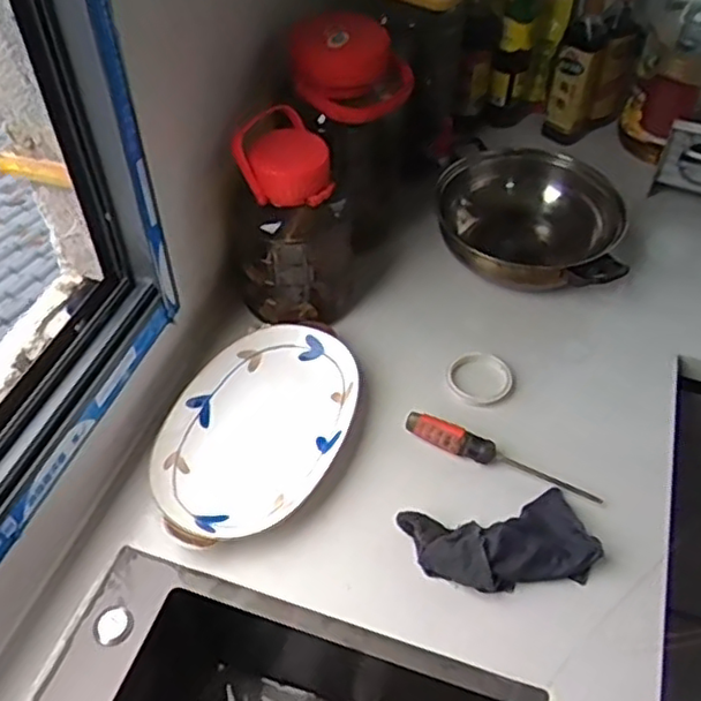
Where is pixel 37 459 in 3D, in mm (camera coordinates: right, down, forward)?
(-313, 109, 718)

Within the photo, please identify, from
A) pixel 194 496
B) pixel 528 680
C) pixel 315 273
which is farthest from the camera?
pixel 315 273

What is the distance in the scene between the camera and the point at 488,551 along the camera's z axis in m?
0.713

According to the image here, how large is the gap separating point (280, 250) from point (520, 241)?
0.407m

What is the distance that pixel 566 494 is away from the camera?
2.601 ft

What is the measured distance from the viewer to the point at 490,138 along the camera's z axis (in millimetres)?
1279

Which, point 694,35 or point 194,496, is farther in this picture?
point 694,35

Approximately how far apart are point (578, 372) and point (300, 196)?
557mm

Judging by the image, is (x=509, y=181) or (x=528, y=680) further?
(x=509, y=181)

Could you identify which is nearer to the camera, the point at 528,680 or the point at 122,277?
the point at 528,680

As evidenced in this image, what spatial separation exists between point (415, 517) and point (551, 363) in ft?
1.522

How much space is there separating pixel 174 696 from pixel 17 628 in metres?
0.207

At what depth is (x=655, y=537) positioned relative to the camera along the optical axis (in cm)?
77.6

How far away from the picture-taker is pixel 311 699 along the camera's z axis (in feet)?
2.672

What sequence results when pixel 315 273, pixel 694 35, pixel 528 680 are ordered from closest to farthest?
1. pixel 528 680
2. pixel 315 273
3. pixel 694 35

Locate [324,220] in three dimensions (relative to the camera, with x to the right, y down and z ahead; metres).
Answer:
(-0.031, -0.156, 0.865)

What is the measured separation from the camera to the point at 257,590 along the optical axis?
72.1 cm

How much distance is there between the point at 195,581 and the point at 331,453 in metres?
0.194

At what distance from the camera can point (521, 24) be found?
3.862 feet

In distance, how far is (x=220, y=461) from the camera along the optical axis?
2.667 feet

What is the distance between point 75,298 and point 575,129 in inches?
33.92

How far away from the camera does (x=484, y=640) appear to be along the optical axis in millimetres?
692

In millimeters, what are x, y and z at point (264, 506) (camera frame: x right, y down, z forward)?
(-92, 168, 774)
